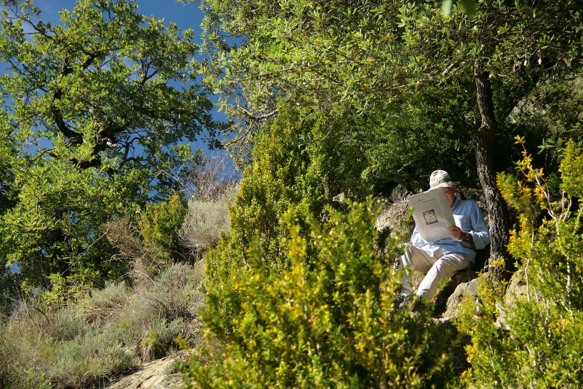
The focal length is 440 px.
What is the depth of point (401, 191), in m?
6.707
